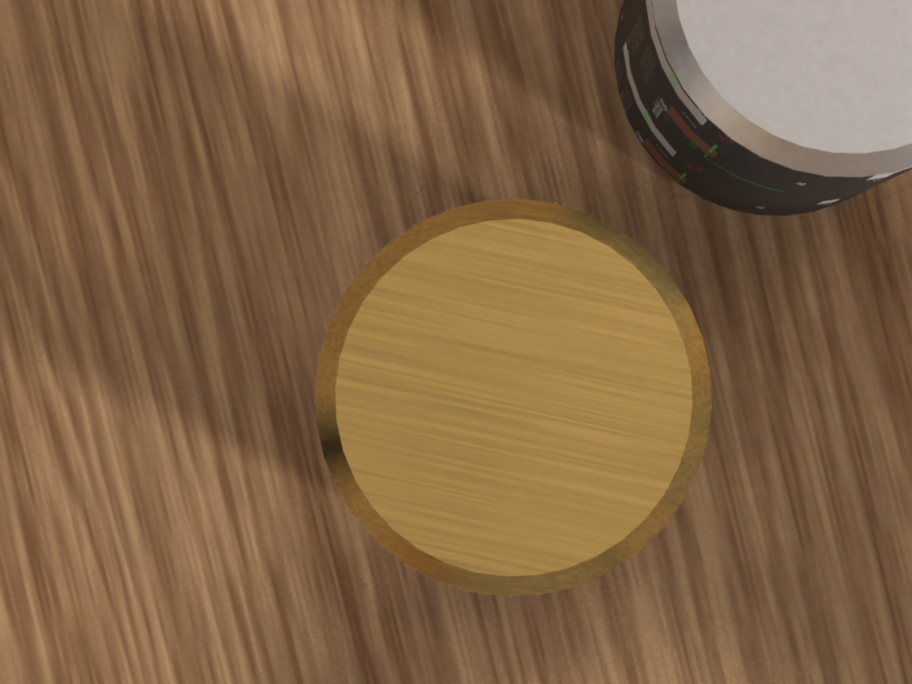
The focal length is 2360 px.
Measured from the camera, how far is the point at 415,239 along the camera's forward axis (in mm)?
437

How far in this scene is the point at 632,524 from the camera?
0.434 m

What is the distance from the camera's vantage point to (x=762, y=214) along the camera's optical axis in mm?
539

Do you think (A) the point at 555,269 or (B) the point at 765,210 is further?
(B) the point at 765,210

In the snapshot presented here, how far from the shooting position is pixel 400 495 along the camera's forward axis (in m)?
0.434

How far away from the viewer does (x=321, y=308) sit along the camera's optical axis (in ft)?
1.788

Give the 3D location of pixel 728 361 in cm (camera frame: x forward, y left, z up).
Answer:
(54.5, -6.3, -0.4)

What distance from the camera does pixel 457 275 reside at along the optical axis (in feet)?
1.427

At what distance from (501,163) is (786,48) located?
122 mm

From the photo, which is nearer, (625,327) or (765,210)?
(625,327)

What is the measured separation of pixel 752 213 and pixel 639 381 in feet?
0.383

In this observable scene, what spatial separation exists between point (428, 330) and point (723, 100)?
0.069 m

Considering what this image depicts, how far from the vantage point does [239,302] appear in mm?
545

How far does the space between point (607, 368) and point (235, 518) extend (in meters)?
0.140

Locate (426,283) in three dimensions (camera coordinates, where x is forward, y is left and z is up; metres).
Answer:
(0.435, 0.005, 0.011)

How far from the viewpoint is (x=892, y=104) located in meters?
0.436

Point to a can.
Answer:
(513,397)

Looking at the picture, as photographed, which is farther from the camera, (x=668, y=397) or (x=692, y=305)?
(x=692, y=305)
